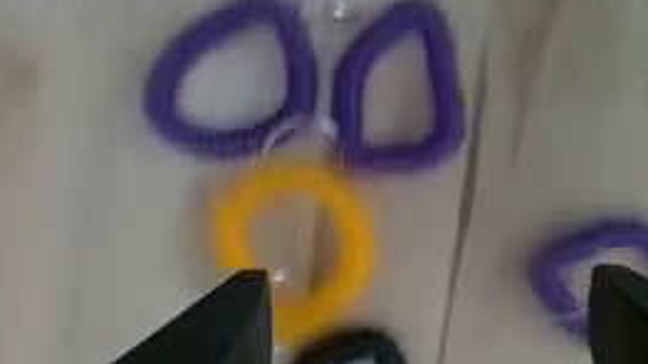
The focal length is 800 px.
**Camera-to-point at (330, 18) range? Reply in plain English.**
Looking through the camera, the point at (330, 18) is about 24.6 centimetres away.

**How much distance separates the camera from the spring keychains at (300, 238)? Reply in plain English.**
The spring keychains at (300, 238) are at a depth of 25.0 centimetres.

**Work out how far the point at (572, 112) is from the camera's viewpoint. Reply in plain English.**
Looking through the camera, the point at (572, 112) is about 24.8 centimetres away.

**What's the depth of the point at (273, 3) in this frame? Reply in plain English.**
The point at (273, 3) has a depth from the camera of 24.3 centimetres.

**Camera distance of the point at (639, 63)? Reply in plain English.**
Relative to the camera, the point at (639, 63) sits at a depth of 24.8 centimetres.

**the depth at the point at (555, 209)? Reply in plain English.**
The point at (555, 209) sits 25.0 centimetres from the camera.

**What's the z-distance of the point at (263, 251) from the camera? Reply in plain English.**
The point at (263, 251) has a depth from the camera of 25.0 centimetres.

